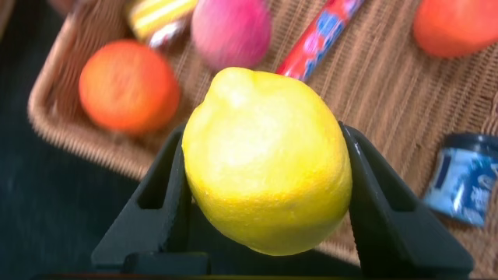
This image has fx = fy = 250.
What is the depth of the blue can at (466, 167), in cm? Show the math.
Actual span: about 8.1 cm
Edge pixels: (452, 217), (476, 133)
Span in pixels = sqrt((476 - 452)^2 + (217 - 133)^2) = 87 px
Depth = focal length * actual span / span in pixels = 250 * 8.1 / 87 = 23.3 cm
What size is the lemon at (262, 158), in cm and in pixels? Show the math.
Actual span: about 7.1 cm
Edge pixels: (188, 121), (348, 201)
Span in pixels = sqrt((348 - 188)^2 + (201 - 121)^2) = 179 px
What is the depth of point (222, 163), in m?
0.085
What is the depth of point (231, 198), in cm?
8.5
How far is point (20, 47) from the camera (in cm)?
24.1
